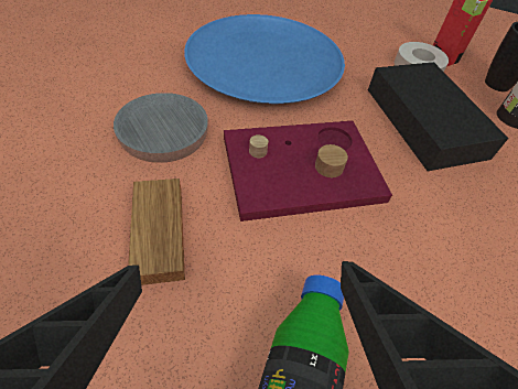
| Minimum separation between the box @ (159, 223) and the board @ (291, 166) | 5 cm |
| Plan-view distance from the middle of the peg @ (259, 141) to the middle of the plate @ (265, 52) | 18 cm |
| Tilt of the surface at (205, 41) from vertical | 69 degrees |
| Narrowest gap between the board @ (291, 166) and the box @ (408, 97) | 5 cm |
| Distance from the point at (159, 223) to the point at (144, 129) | 13 cm |
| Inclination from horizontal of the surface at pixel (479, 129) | 0 degrees |
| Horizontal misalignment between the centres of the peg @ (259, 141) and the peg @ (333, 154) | 7 cm |
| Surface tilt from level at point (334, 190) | 0 degrees |
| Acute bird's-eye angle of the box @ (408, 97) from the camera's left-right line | 74 degrees |
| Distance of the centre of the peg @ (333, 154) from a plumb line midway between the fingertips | 20 cm |
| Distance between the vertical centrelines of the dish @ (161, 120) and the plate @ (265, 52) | 18 cm |
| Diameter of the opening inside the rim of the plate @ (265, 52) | 20 cm |
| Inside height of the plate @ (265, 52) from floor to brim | 1 cm |
